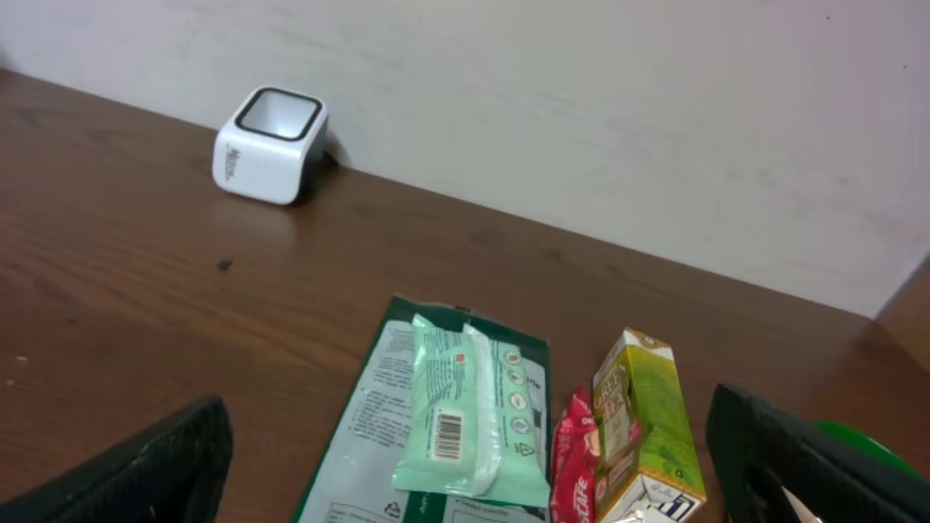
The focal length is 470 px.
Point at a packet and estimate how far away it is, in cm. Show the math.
Location: (576, 449)
Edges: (552, 454), (599, 455)
Apparent span = √((599 - 552)² + (455 - 454)²) = 47 px
Physical span ≈ 2.9 cm
Depth = focal length × physical span / apparent span = 470 × 2.9 / 47 = 29.0 cm
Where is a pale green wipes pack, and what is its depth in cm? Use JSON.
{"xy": [470, 451], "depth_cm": 25.5}
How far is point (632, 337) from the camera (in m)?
0.343
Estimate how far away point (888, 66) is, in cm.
49.8
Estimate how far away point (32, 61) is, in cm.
60.5
